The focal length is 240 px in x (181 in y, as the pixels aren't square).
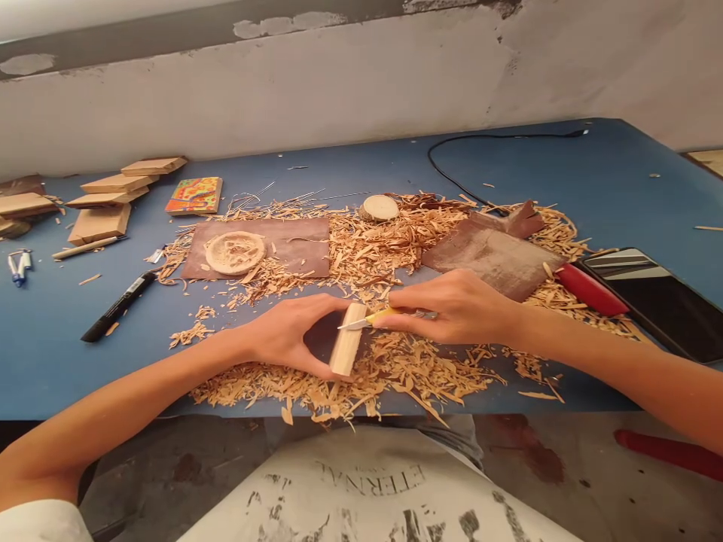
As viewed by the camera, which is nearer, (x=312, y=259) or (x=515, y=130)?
(x=312, y=259)

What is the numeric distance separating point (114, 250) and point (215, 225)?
0.190 metres

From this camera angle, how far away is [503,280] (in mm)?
347

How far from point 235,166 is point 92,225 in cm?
30.0

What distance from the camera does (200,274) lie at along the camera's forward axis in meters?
0.316

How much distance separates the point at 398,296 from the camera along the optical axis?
0.776 ft

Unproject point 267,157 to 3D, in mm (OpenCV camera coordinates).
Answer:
(-198, -320, 468)

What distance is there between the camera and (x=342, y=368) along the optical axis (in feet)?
0.673

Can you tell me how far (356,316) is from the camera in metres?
0.232

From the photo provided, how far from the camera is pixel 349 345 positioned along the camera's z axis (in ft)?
0.709

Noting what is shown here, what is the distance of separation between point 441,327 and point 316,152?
49.4 centimetres

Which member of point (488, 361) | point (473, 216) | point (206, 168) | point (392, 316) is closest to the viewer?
point (392, 316)

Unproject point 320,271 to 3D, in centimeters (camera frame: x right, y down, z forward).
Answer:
(-5.9, 0.1, 33.1)

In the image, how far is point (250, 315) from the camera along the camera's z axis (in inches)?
11.70

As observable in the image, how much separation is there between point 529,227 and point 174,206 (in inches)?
21.26

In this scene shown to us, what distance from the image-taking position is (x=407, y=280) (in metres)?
0.343

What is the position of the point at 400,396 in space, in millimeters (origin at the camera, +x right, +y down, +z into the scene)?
(38, 177, 269)

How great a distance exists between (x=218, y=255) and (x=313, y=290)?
16.3 centimetres

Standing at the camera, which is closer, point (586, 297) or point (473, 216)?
point (586, 297)

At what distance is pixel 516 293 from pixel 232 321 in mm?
366

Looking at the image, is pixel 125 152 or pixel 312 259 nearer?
pixel 312 259

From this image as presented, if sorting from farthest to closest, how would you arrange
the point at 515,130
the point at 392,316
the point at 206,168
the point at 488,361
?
the point at 515,130, the point at 206,168, the point at 488,361, the point at 392,316

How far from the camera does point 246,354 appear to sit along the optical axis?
0.230 meters
